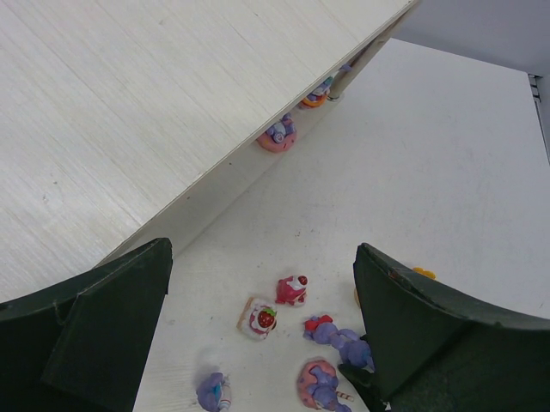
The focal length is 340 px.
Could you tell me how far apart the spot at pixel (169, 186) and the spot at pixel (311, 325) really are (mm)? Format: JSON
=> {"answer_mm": 391}
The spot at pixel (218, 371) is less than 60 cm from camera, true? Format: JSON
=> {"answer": true}
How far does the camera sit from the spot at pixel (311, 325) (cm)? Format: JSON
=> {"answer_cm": 47.9}
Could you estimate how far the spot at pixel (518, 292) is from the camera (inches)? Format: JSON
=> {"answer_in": 25.3}
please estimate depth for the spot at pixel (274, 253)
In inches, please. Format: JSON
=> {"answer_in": 20.3}
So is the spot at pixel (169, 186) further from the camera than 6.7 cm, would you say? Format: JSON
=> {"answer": true}
